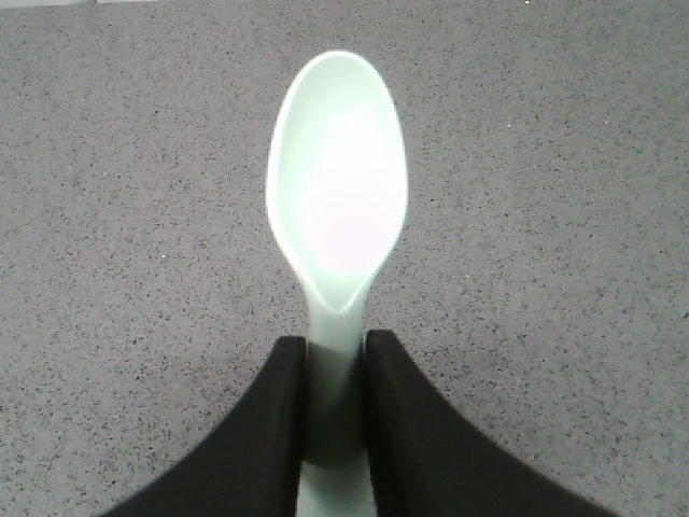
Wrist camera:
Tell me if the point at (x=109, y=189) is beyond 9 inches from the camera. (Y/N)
Y
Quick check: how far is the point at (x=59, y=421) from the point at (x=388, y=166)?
about 14.1 inches
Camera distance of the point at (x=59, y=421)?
about 15.2 inches
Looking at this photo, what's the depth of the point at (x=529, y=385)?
about 15.5 inches
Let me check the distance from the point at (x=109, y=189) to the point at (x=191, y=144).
about 3.3 inches
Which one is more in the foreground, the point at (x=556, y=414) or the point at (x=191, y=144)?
the point at (x=556, y=414)
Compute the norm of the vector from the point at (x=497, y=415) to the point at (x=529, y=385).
about 1.3 inches
